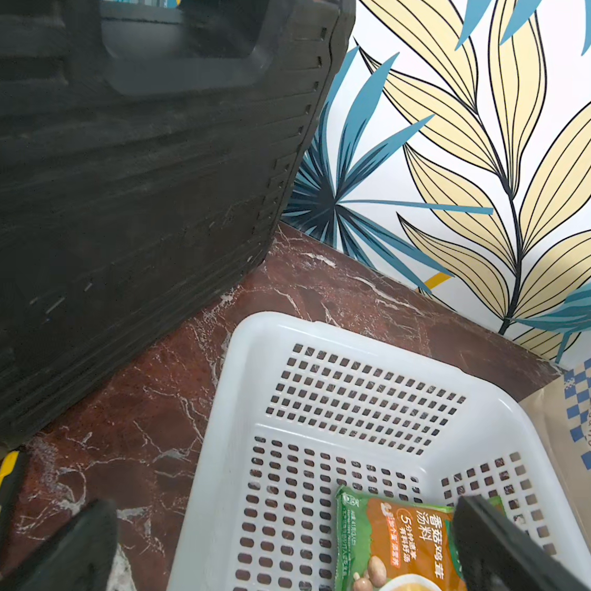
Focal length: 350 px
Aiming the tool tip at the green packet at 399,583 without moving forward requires 8.4 centimeters to the right and 19.5 centimeters down.
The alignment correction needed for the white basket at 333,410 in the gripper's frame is 4.3 centimeters to the right and 12.8 centimeters down.
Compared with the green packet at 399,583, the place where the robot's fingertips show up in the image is higher.
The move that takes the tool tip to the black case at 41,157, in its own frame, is 9.5 centimeters to the left, 7.6 centimeters up and 8.7 centimeters forward.
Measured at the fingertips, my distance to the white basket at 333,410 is 22.7 centimeters.
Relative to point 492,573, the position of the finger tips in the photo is higher.
